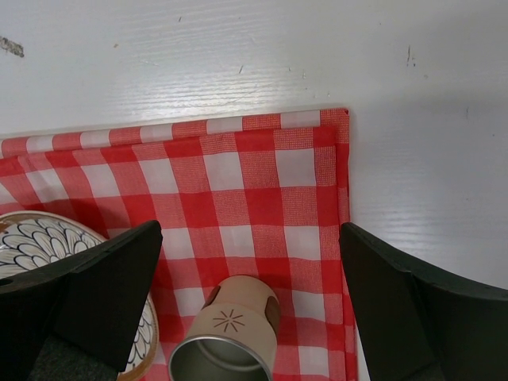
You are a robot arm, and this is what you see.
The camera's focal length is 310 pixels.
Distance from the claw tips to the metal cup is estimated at 11.5 cm.
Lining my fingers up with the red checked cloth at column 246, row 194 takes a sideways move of 0.6 cm to the left.
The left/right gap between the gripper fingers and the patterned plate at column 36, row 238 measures 21.8 cm to the left.
